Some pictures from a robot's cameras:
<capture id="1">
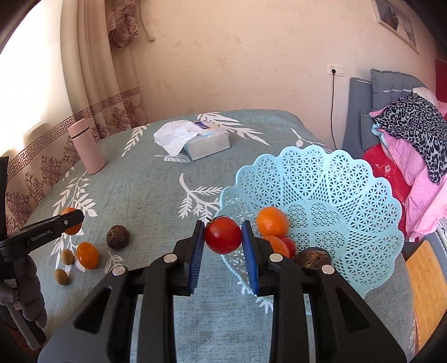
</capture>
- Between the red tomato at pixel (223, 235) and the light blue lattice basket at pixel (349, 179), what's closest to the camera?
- The red tomato.
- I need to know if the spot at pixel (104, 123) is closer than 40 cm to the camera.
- No.
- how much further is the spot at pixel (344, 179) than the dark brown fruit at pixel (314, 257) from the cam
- 6.2 cm.
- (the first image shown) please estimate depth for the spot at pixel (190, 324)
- 13.0 cm.
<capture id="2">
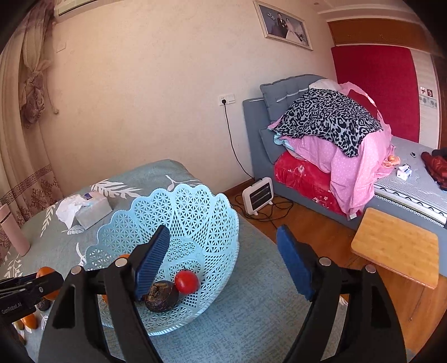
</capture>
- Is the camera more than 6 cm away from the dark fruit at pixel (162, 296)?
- Yes.
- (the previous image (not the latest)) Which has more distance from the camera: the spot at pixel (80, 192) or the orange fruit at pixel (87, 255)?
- The spot at pixel (80, 192).
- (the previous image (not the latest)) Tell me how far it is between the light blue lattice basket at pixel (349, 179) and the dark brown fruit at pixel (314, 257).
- 13.1 cm.
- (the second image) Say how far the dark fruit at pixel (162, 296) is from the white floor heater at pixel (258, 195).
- 130.4 cm.
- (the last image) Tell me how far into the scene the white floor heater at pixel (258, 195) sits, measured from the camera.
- 139.3 cm.
